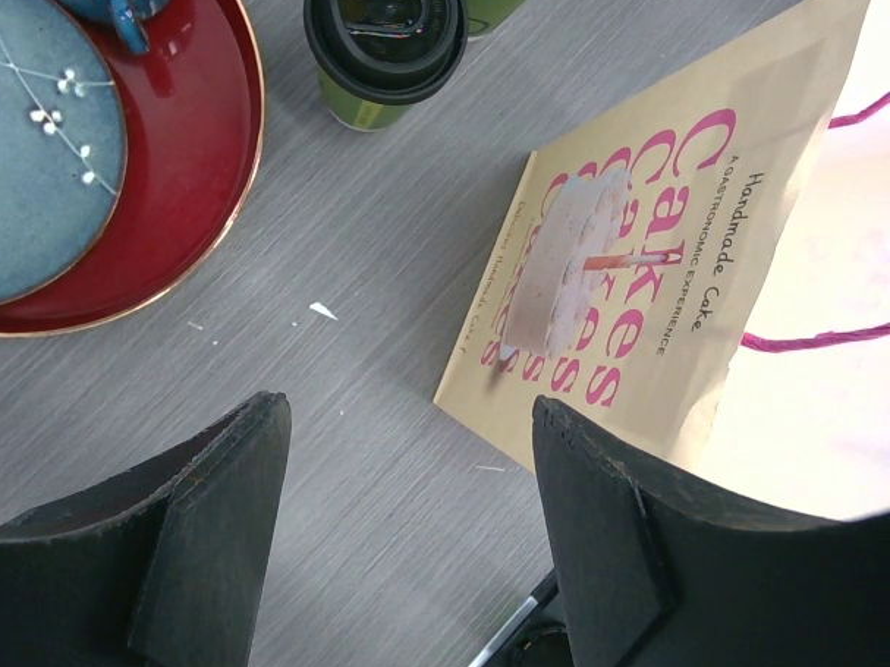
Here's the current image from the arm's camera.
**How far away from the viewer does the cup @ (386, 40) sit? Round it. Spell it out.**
Thirty centimetres.

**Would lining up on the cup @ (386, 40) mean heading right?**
No.

